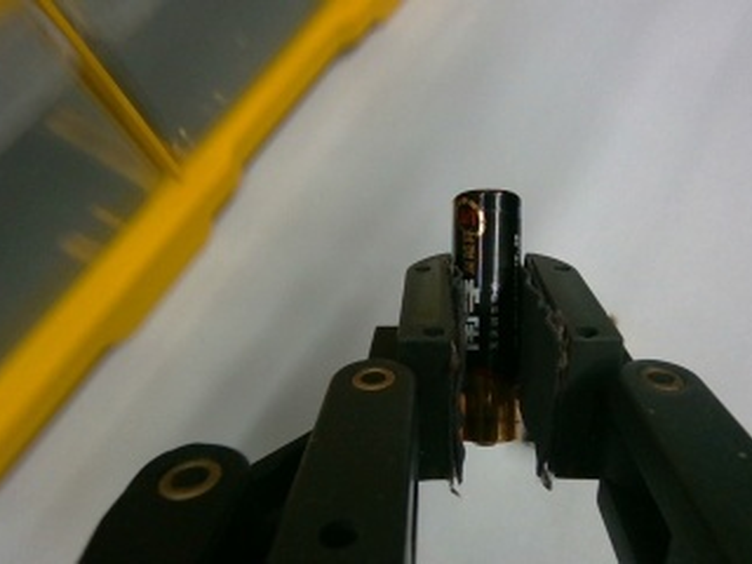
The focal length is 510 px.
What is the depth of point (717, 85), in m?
0.255
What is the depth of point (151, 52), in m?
0.159
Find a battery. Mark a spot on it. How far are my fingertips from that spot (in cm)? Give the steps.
Where the fingertips would meet: at (483, 316), depth ≈ 11.4 cm
Battery: at (485, 207), depth ≈ 9.4 cm
Forward = object depth - fingertip depth = 9.4 - 11.4 = -2.0 cm
Right of the fingertips ≈ -0.1 cm
Down from the fingertips ≈ -2.1 cm
Total distance = √(forward² + right² + down²) = √((-2.0)² + (-0.1)² + (-2.1)²) = 2.9 cm
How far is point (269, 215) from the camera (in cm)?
21.7
